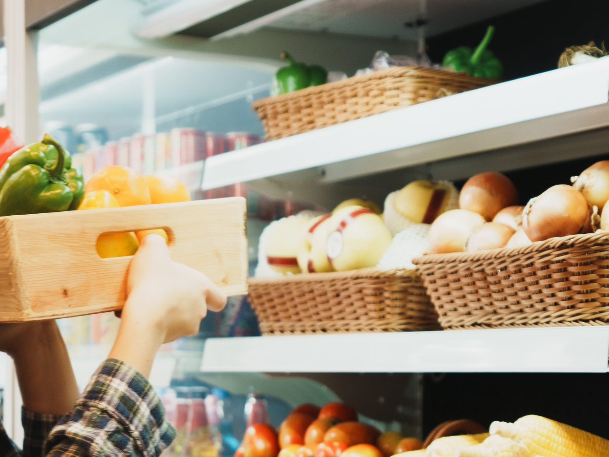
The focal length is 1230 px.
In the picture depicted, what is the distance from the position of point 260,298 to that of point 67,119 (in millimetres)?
724

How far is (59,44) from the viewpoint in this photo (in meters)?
2.55

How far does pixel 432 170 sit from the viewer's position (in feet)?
8.23

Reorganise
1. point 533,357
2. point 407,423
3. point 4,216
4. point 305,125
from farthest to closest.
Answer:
1. point 407,423
2. point 305,125
3. point 533,357
4. point 4,216

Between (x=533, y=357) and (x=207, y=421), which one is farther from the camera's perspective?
(x=207, y=421)

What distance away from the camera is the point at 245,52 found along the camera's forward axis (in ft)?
8.67

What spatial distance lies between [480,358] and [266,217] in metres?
1.01

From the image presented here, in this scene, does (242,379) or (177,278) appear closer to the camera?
(177,278)

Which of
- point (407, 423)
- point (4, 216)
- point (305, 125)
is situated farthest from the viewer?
point (407, 423)

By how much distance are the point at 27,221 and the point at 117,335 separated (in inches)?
6.9

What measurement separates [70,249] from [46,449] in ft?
0.69

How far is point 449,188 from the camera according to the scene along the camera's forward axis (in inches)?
87.1

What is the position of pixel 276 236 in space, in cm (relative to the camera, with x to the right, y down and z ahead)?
(-5, 2, 237)

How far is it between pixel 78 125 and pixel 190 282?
147 cm

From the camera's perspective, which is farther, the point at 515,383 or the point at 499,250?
the point at 515,383

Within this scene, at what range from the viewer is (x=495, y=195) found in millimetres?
2019

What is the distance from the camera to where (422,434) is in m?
2.65

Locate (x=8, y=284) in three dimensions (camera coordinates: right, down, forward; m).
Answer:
(-0.30, 0.06, 1.24)

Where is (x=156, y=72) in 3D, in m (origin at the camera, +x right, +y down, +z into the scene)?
(-0.33, -0.34, 2.71)

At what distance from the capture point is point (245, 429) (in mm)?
2708

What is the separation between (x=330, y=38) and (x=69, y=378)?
123cm

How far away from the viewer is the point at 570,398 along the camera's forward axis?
228 centimetres

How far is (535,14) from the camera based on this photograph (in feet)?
7.96
